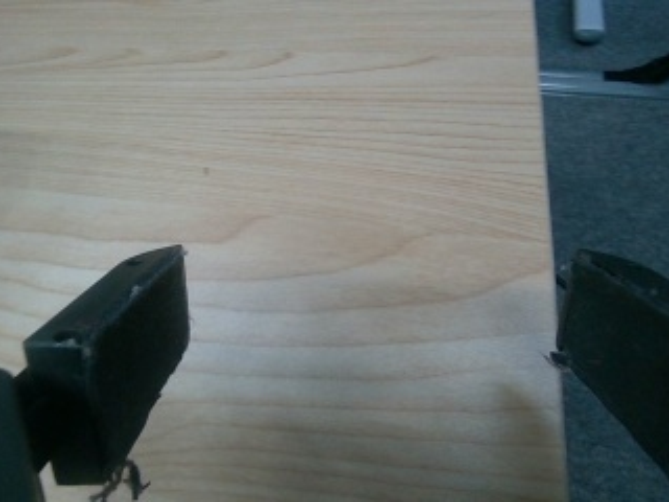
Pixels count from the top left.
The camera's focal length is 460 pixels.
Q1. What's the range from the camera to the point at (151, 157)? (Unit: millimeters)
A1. 177 mm

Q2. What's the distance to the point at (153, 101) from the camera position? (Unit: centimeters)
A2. 20.0 cm

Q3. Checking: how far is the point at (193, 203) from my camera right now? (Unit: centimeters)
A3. 16.0 cm

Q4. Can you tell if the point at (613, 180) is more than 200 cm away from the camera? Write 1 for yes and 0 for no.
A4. 0

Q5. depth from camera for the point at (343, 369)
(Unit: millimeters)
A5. 120 mm

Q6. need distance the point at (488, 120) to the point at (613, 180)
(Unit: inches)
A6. 36.5 in

